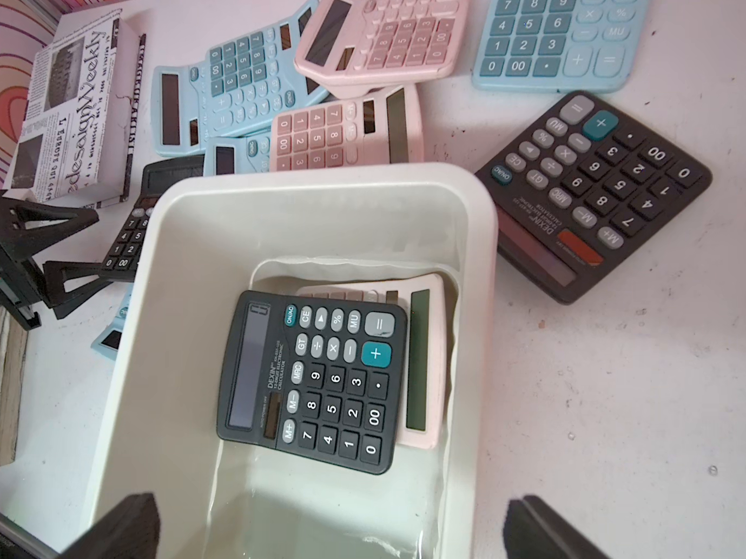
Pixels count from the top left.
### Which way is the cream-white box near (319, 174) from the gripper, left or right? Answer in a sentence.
Relative to my fingers, the cream-white box near (319, 174) is on my left.

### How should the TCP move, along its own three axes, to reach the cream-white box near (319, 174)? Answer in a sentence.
It's 0.5 in to the left, 2.4 in up and 6.1 in forward.

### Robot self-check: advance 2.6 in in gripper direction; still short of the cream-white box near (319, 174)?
yes

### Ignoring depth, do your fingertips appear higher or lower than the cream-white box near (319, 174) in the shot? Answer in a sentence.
The fingertips are lower in the shot.

